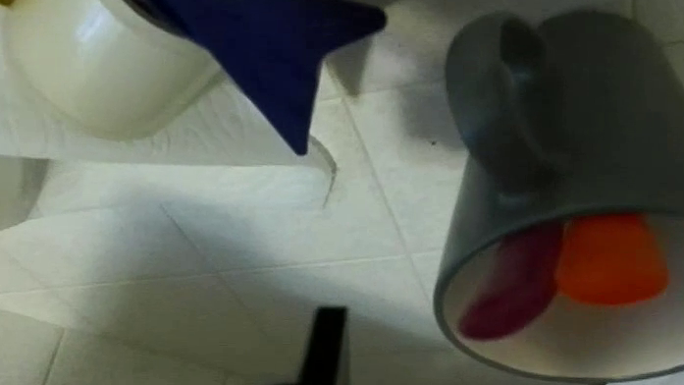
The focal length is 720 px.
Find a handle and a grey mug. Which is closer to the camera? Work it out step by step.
Handle: pixel (484, 104), depth ≈ 16.9 cm
Grey mug: pixel (630, 124), depth ≈ 18.9 cm
Comparison: 16.9 < 18.9
Answer: handle
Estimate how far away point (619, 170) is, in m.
0.175
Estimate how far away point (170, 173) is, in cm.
32.4
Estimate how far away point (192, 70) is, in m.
0.215
